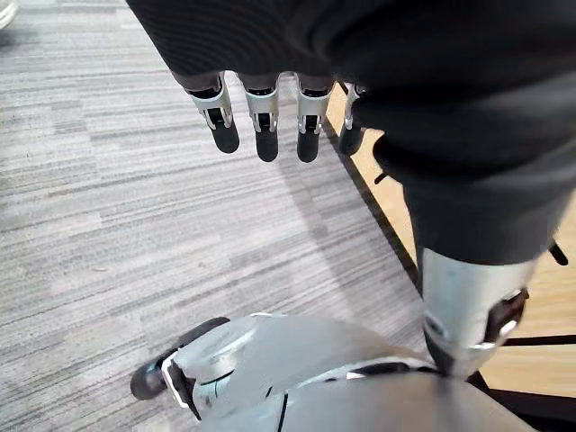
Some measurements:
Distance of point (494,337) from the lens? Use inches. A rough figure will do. Around 4 in
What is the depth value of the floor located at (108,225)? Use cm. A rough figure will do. Around 59 cm
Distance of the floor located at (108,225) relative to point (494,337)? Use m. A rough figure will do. Around 0.68 m
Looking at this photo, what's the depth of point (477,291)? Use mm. Around 82 mm
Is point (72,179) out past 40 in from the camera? No
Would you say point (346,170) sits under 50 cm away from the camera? No
